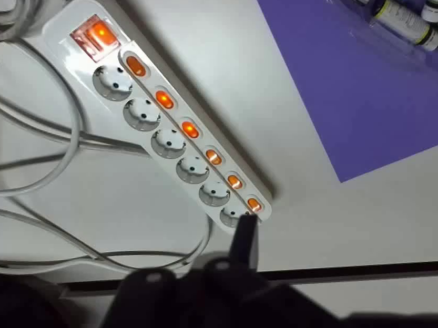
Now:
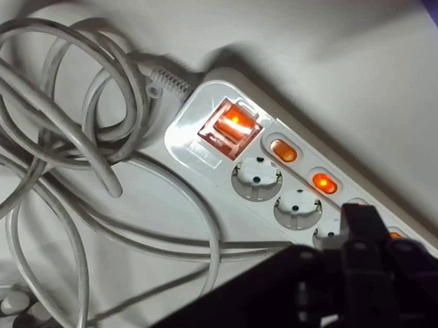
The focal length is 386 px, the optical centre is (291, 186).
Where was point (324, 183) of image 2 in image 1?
[164, 99]
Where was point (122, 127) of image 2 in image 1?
[11, 15]
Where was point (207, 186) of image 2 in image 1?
[77, 83]
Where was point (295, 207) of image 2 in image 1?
[144, 115]
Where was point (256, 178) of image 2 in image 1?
[115, 84]
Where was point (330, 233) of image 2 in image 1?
[168, 142]
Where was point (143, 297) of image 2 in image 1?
[8, 166]
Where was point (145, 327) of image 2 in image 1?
[5, 194]
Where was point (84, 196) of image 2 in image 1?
out of view
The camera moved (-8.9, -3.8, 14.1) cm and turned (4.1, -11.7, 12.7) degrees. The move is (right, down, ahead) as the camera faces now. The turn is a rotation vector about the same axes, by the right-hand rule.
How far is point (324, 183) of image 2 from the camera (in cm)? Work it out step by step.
Same point in image 1: (164, 99)
Lens distortion: small
Without the rotation = (164, 99) rotated by (-4.1, 11.7, -12.7) degrees = (235, 151)
Disparity in x = 235 − 324 = -89 px
Pixels from centre = 235 − 291 = -56 px
Depth = (focal length × move right − pixels from centre × move ahead) / disparity = (386 × (-8.9) − (-56) × 14.1) / (-89) = (-3435.4 − (-789.6)) / (-89) = -2645.8 / (-89) = 29.7 cm
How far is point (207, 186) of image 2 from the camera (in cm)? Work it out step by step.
Same point in image 1: (77, 83)
Lens distortion: small
Without the rotation = (77, 83) rotated by (-4.1, 11.7, -12.7) degrees = (160, 156)
Disparity in x = 160 − 207 = -47 px
Pixels from centre = 160 − 291 = -131 px
Depth = (focal length × move right − pixels from centre × move ahead) / disparity = (386 × (-8.9) − (-131) × 14.1) / (-47) = (-3435.4 − (-1847.1)) / (-47) = -1588.3 / (-47) = 33.8 cm
